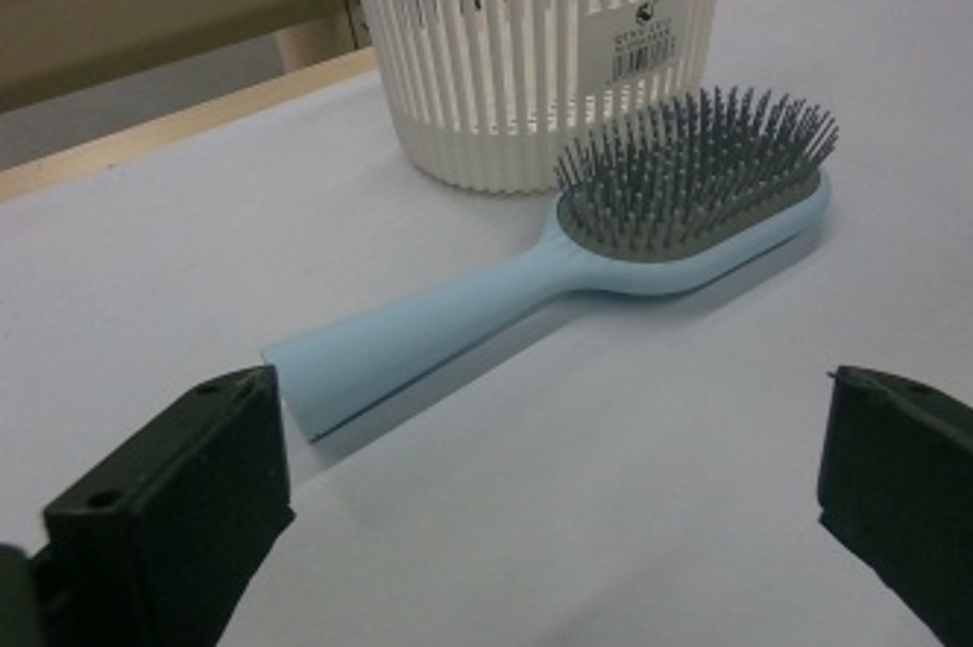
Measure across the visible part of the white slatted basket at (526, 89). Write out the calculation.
Physical span ≈ 12.2 cm
Edge pixels: (388, 96), (672, 96)
Span in the image = 672 − 388 = 284 px
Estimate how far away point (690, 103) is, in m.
0.270
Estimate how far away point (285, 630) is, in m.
0.156
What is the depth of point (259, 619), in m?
0.158
